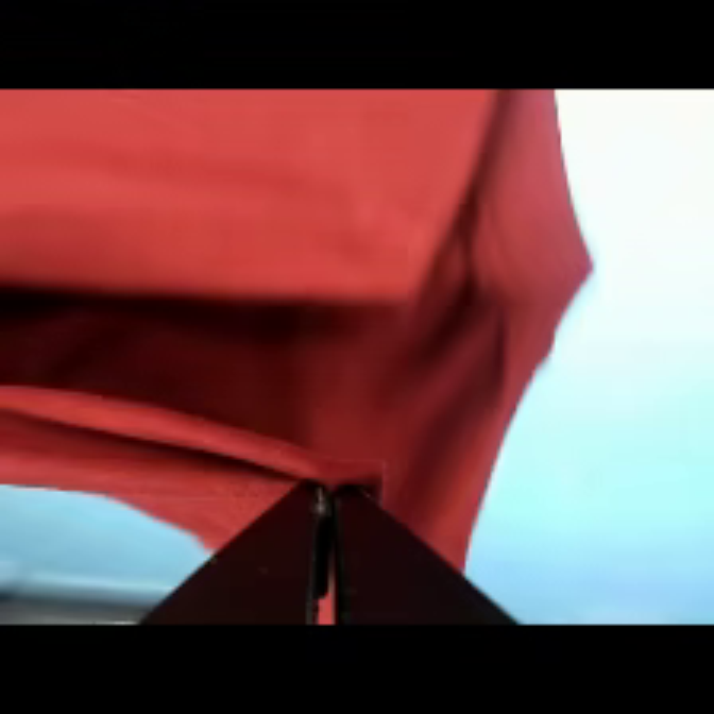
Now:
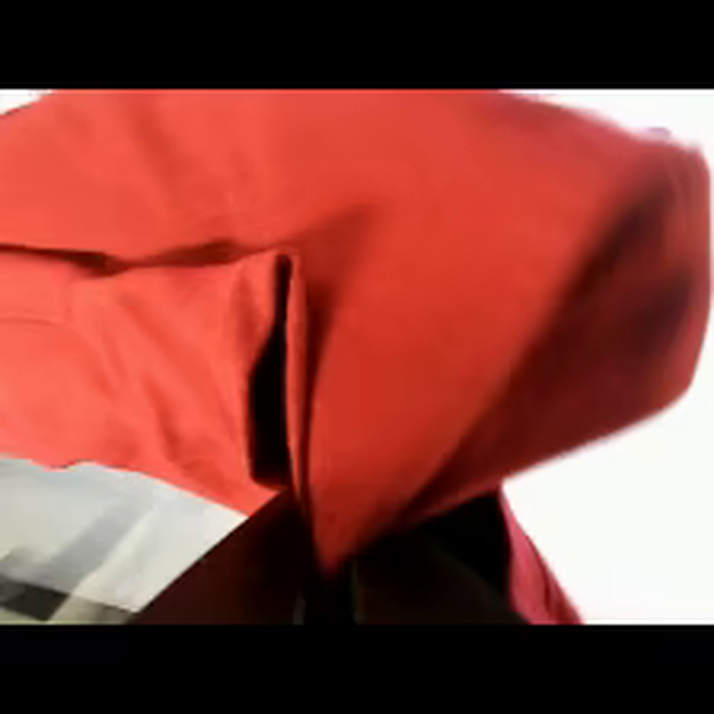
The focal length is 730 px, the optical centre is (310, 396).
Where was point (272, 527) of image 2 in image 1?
on the gripper
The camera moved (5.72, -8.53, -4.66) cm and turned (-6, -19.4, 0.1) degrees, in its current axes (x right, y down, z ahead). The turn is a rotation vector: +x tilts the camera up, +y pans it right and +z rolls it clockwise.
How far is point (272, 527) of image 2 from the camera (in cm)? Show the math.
Same point in image 1: it moves with the camera, so can't triangulate
Depth by eye: about 13.1 cm
